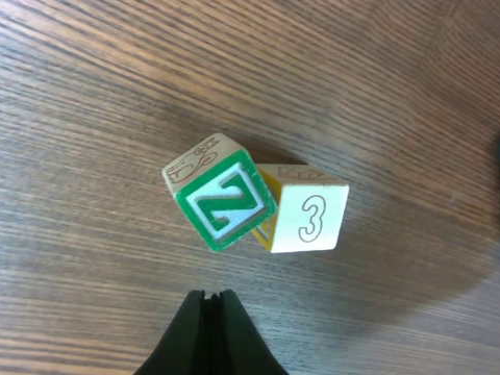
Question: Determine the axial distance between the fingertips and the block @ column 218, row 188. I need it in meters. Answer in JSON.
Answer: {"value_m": 0.035}

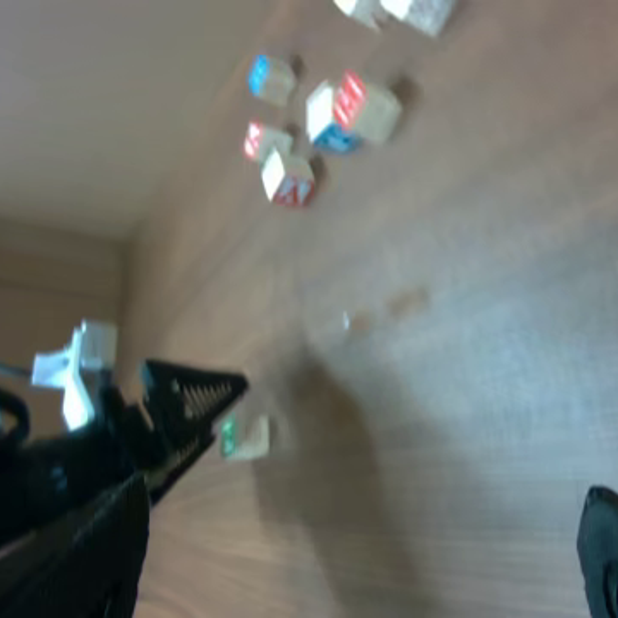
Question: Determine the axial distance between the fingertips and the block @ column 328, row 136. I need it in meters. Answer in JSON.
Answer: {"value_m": 0.337}

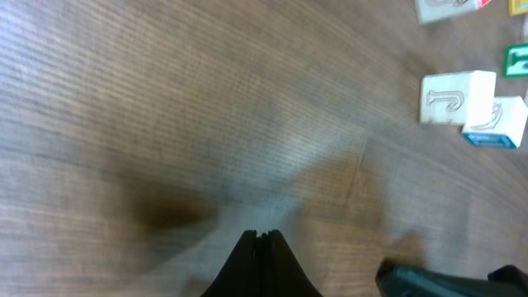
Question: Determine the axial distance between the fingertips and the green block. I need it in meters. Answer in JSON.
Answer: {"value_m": 0.184}

